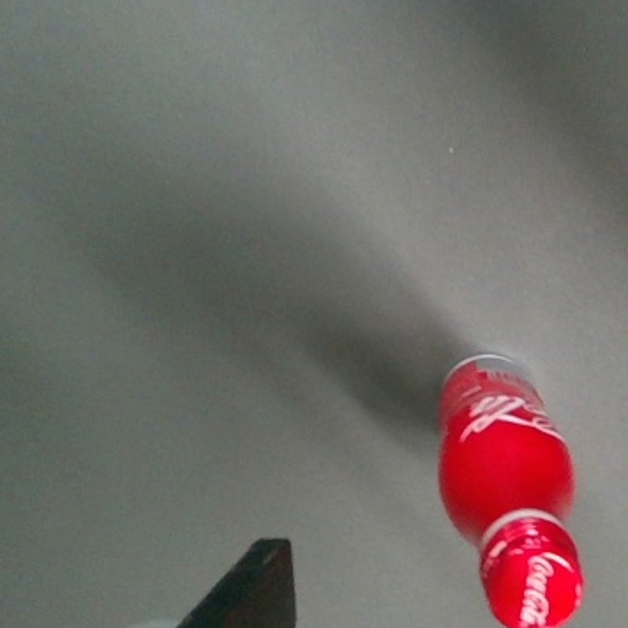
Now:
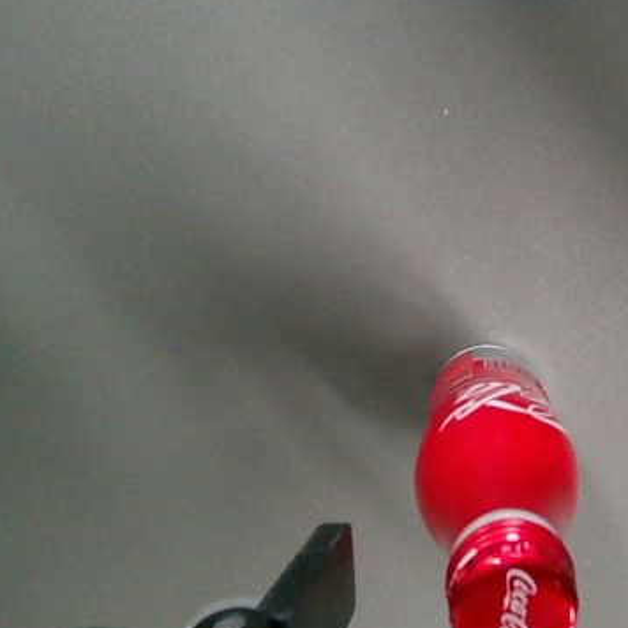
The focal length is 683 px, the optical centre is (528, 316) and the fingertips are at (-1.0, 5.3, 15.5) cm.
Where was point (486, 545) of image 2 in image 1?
[512, 539]
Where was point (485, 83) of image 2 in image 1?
[483, 122]
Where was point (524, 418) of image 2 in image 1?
[531, 431]
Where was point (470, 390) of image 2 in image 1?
[482, 404]
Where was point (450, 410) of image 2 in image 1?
[467, 422]
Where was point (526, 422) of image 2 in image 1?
[533, 434]
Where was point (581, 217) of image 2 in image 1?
[570, 242]
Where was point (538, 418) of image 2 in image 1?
[542, 430]
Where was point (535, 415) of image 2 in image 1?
[539, 427]
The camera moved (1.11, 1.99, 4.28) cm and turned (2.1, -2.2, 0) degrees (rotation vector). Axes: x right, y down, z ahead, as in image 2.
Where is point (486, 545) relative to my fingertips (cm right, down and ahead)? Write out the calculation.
Same point in image 1: (512, 539)
Lens distortion: small
Corrected for the turn = (512, 539) rotated by (-2.1, 2.2, 0) degrees = (538, 567)
Parallax in x = 538 - 486 = 52 px
Pixels from centre = 538 - 528 = 10 px
Depth = (focal length * move right - pixels from centre * move ahead) / parallax = (683 * 1.11 - 10 * 4.28) / 52 = (758.13 - 42.8) / 52 = 715.33 / 52 = 13.8 cm
Right of the camera = (x - centre x) * depth / focal length = (486 - 528) * 13.8 / 683 = -0.8 cm
Down from the camera = (y - centre y) * depth / focal length = (545 - 316) * 13.8 / 683 = 4.6 cm
Offset = (right, down, depth) - fingertips = (-0.8, 4.6, 13.8) - (-1.0, 5.3, 15.5) = (0.2, -0.7, -1.7) cm
Is that point where the fingertips would close? yes
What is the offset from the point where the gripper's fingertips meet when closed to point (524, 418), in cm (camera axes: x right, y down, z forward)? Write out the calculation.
Same point in image 1: (531, 431)
Lens distortion: small
Corrected for the turn = (531, 431) rotated by (-2.1, 2.2, 0) degrees = (557, 457)
Parallax in y = 457 - 418 = 39 px
Pixels from centre = 457 - 316 = 141 px
Depth = (focal length * move down - pixels from centre * move ahead) / parallax = (683 * 1.99 - 141 * 4.28) / 39 = (1359.17 - 603.48) / 39 = 755.69 / 39 = 19.4 cm
Right of the camera = (x - centre x) * depth / focal length = (524 - 528) * 19.4 / 683 = -0.1 cm
Down from the camera = (y - centre y) * depth / focal length = (418 - 316) * 19.4 / 683 = 2.9 cm
Offset = (right, down, depth) - fingertips = (-0.1, 2.9, 19.4) - (-1.0, 5.3, 15.5) = (0.9, -2.4, 3.9) cm
Is that point where the fingertips would close? no
